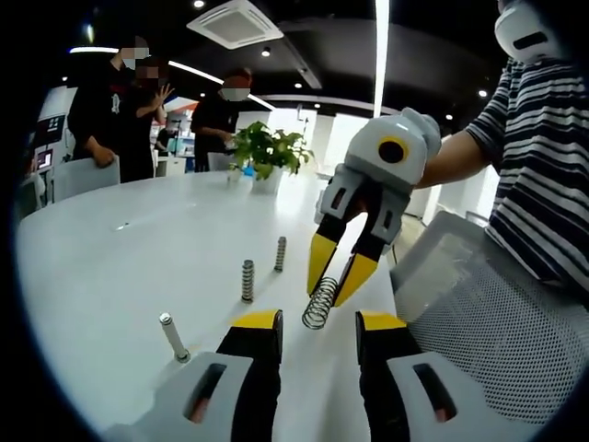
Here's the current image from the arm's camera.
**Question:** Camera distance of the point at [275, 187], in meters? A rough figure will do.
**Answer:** The depth is 0.91 m.

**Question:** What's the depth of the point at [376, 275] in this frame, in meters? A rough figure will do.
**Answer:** The camera is 0.37 m from the point at [376, 275].

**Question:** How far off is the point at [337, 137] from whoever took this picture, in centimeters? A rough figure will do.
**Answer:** About 442 cm from the camera.

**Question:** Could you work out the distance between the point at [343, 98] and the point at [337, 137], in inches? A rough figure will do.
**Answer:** That's roughly 40 in.

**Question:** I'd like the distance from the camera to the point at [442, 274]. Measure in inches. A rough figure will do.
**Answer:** I'd estimate 10 in.

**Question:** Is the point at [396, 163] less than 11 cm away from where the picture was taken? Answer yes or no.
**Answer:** No.

